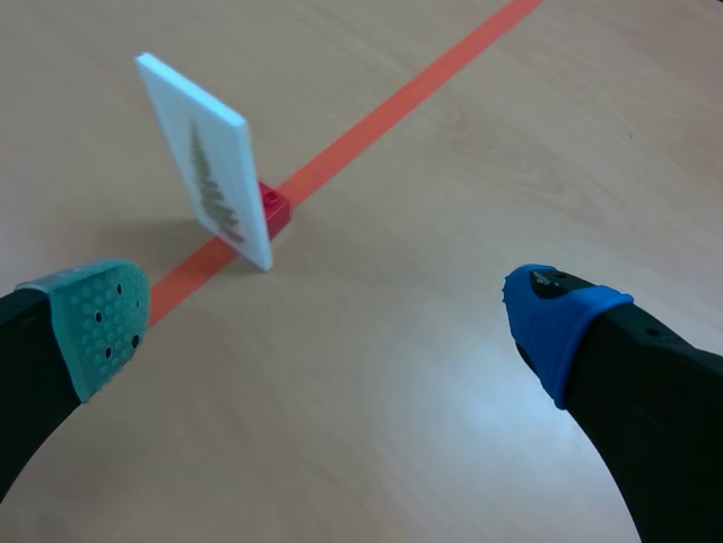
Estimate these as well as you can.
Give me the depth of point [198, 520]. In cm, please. 21.1cm
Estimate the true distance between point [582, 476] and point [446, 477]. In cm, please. 7.1cm
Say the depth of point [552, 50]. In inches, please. 14.4in
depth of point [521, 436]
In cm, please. 23.3cm
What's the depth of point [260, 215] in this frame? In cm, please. 22.4cm
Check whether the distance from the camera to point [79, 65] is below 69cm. yes
